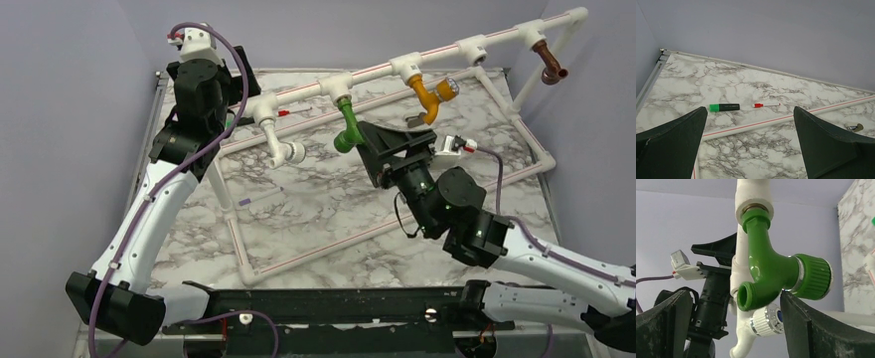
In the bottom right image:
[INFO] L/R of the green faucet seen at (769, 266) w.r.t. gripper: right
